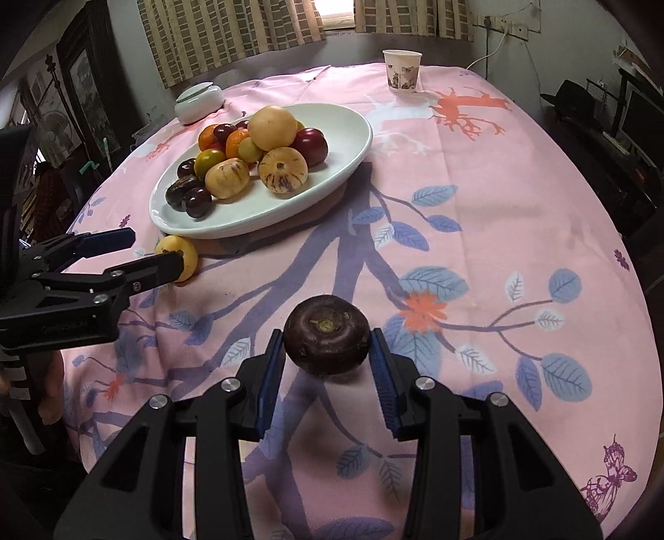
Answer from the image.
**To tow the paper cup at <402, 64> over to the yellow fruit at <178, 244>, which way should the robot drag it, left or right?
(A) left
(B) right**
A

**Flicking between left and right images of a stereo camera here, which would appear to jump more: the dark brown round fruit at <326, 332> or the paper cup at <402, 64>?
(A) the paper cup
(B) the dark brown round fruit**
B

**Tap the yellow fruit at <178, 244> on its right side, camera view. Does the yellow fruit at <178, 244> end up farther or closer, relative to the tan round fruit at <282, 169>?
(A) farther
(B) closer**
A

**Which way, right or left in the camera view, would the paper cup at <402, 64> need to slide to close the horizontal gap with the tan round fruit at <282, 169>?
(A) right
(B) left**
B

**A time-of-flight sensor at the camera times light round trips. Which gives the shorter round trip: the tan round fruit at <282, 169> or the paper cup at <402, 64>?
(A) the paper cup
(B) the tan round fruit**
B

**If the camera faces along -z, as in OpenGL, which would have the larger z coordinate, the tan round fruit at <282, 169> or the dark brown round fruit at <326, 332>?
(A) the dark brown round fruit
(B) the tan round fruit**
A

